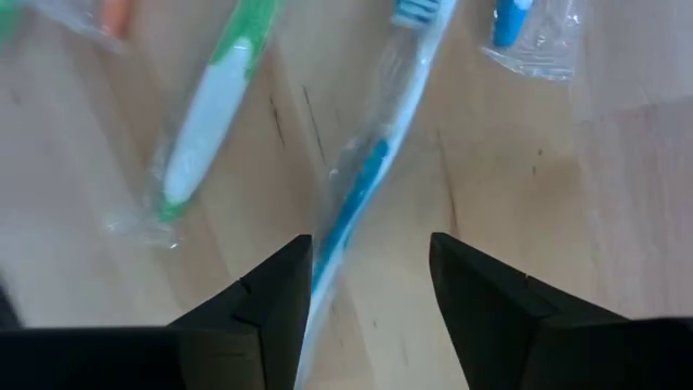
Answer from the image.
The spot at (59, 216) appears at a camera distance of 0.14 meters.
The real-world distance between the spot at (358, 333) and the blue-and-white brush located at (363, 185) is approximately 0.06 meters.
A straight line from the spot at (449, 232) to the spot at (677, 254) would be 0.08 meters long.
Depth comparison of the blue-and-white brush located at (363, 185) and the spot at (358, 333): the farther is the spot at (358, 333).
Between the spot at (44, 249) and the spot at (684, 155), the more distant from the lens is the spot at (44, 249).
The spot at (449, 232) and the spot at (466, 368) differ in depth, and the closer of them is the spot at (466, 368).
